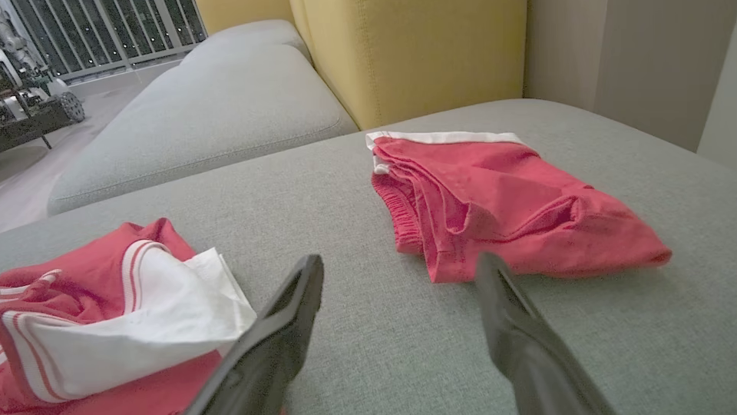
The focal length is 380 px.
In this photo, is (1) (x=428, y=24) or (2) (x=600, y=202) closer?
(2) (x=600, y=202)

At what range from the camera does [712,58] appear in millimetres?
539

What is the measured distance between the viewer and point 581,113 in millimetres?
483

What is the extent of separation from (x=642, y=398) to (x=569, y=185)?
0.157 meters

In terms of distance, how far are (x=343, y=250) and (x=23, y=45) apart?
3294 millimetres

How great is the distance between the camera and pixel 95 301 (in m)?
0.261

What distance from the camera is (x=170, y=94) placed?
3.346 ft

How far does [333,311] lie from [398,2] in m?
0.504

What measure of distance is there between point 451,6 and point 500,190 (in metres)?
0.453

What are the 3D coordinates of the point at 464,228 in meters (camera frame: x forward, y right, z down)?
(0.220, 0.056, 0.012)

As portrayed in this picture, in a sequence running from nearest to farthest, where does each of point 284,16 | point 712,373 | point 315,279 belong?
point 315,279, point 712,373, point 284,16

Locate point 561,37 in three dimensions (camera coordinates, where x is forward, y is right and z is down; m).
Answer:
(0.575, 0.306, -0.269)

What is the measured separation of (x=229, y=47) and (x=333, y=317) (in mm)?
1647

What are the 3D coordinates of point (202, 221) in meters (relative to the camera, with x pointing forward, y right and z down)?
(0.375, -0.158, 0.014)

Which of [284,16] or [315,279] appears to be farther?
[284,16]

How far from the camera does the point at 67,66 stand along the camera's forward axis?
3390 mm

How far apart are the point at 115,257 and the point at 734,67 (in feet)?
2.747

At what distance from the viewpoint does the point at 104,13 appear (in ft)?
10.673

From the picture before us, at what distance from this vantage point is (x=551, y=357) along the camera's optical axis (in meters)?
0.071

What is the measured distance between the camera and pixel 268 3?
2449 mm

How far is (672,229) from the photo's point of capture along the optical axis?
0.886 ft

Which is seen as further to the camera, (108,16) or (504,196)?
(108,16)

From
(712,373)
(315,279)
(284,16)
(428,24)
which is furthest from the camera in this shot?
(284,16)
